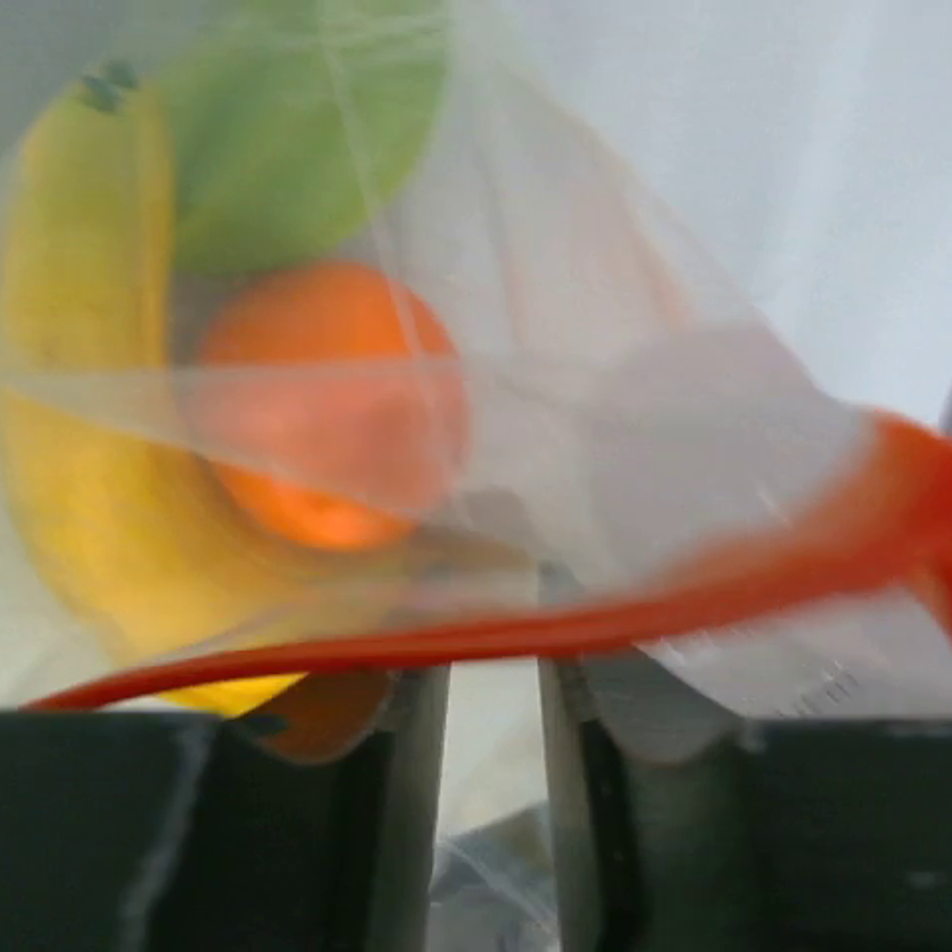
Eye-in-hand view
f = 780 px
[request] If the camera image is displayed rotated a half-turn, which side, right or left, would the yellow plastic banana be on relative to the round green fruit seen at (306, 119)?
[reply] right
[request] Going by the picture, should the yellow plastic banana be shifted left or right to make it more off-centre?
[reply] left
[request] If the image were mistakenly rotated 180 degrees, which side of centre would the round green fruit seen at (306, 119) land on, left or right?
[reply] right
